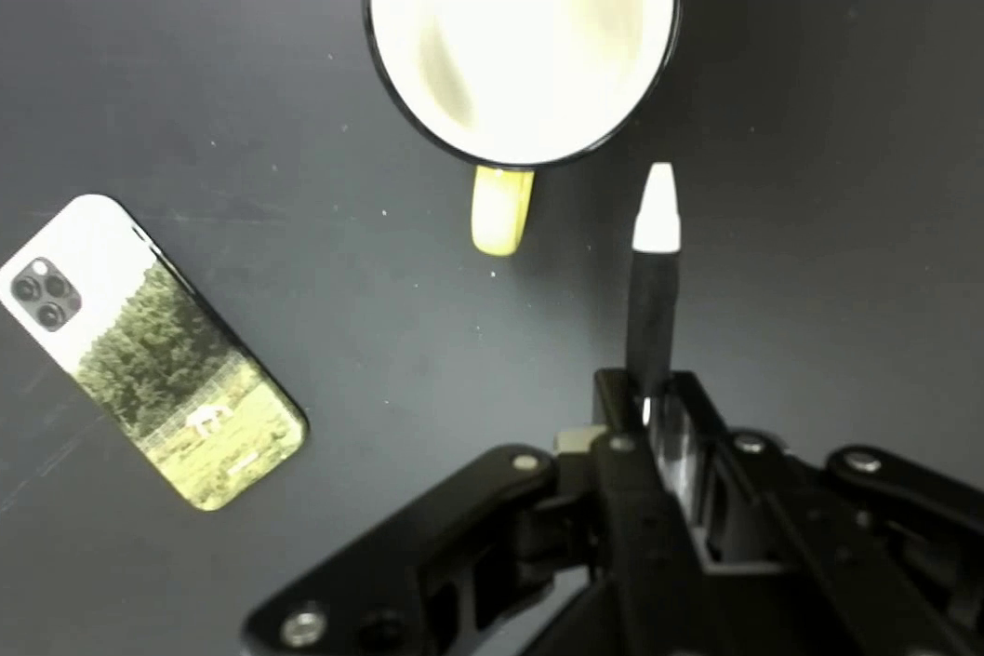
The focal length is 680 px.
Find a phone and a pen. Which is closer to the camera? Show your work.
Phone: at (152, 359), depth: about 32.7 cm
Pen: at (655, 287), depth: about 16.4 cm
Comparison: 16.4 < 32.7
Closer: pen
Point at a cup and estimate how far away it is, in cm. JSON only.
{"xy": [524, 83], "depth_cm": 28.4}
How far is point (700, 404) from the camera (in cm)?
14.8
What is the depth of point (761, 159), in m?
0.30
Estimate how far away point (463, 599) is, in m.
0.10
